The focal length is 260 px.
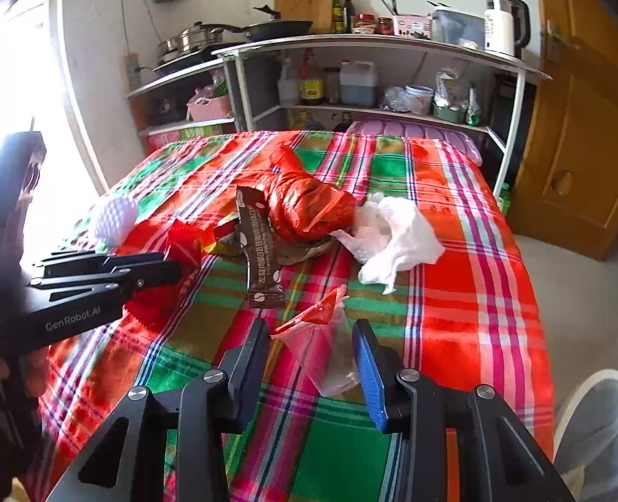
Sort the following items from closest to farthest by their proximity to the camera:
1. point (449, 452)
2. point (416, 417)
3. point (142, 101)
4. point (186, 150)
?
point (416, 417), point (449, 452), point (186, 150), point (142, 101)

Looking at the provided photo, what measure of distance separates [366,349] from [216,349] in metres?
0.100

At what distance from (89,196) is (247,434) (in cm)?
152.7

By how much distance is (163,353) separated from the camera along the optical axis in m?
0.145

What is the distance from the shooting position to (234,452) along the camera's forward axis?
0.101m

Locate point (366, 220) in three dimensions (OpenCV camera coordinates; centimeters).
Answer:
(3.9, -2.1, 17.4)

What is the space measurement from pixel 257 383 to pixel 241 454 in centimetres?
6.0

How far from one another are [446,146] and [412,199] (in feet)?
0.564

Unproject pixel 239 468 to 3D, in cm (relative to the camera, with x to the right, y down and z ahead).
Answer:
(-3.6, 11.1, 9.4)

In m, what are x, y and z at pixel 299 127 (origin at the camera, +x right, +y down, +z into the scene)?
(-0.048, -0.633, 1.234)

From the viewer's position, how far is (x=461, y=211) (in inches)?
8.98

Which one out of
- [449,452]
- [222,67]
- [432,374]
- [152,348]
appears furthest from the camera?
[222,67]

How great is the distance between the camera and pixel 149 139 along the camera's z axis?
1181mm

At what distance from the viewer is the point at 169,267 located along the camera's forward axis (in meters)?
0.164

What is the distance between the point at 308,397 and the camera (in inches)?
4.89

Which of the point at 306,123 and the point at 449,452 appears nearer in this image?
the point at 449,452

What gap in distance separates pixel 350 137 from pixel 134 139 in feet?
4.488

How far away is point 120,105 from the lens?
3.126ft

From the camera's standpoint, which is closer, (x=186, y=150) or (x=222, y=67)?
(x=186, y=150)

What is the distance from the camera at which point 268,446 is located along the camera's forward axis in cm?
10.4

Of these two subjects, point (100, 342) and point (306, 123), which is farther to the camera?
point (306, 123)

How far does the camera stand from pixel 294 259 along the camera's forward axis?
0.187 meters

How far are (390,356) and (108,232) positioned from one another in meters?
0.281
